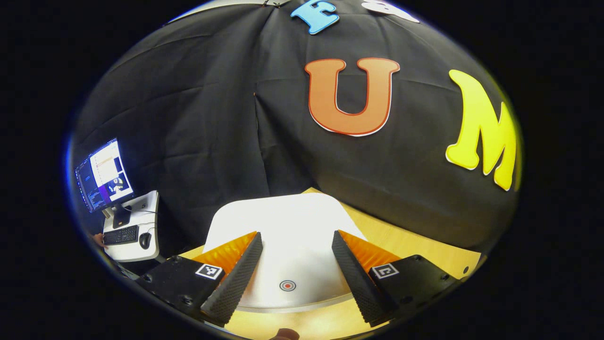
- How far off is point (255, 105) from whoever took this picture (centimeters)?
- 60.5cm
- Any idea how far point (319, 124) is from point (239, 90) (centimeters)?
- 41.5cm
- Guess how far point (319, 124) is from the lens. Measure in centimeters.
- 45.5cm
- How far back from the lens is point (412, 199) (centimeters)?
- 34.5cm
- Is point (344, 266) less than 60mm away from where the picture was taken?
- no
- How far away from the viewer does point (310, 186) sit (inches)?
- 27.9in
